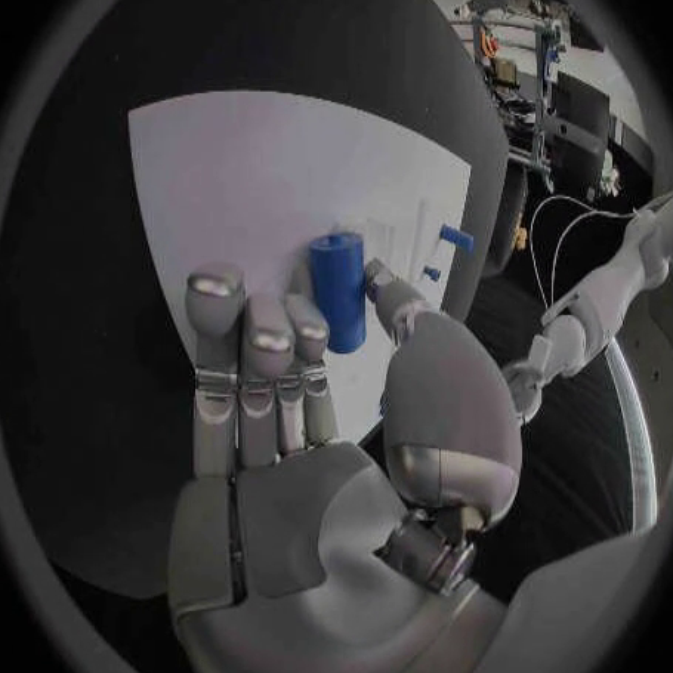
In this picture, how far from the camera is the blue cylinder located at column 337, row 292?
12.0 cm

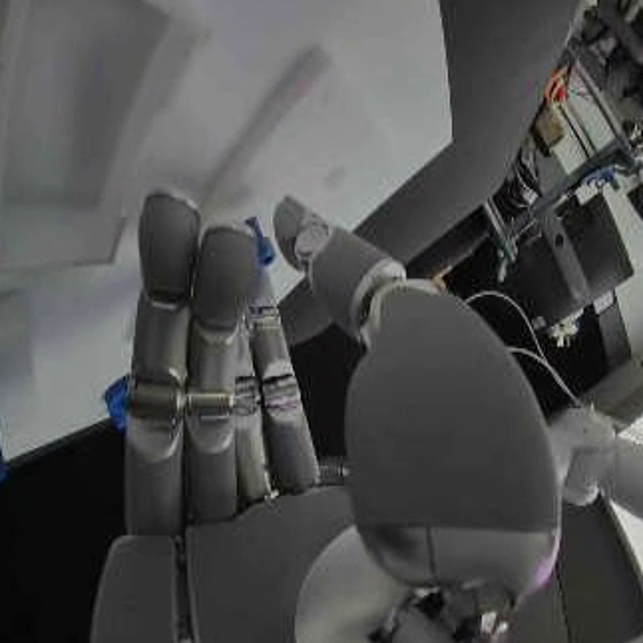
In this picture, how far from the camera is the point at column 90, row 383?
15.7 cm

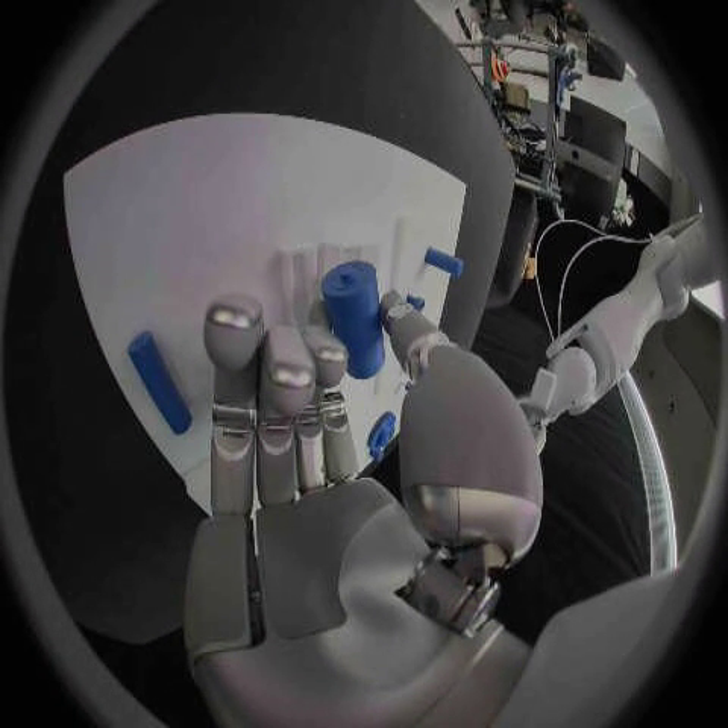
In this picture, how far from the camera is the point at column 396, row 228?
17.0 cm

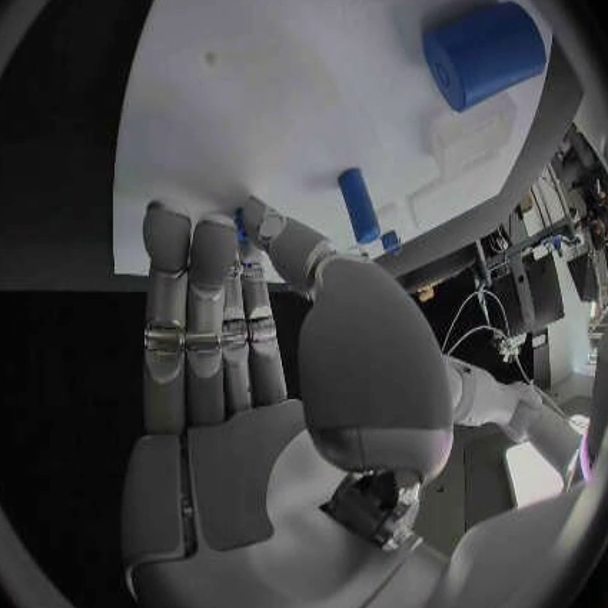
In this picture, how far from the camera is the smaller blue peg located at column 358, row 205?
10.6 cm

